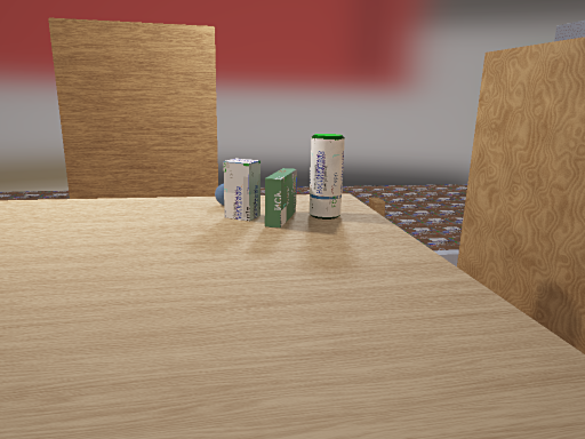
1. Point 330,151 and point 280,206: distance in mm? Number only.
119
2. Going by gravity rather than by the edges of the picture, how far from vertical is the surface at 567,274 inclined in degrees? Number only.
0
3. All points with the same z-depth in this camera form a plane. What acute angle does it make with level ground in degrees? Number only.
74
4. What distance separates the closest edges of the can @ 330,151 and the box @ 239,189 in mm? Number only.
81
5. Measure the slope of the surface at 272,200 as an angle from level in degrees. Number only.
90
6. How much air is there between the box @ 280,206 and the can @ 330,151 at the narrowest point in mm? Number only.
25
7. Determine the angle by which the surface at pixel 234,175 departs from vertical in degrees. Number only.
0
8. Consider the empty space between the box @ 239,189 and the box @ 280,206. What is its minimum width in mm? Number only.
25
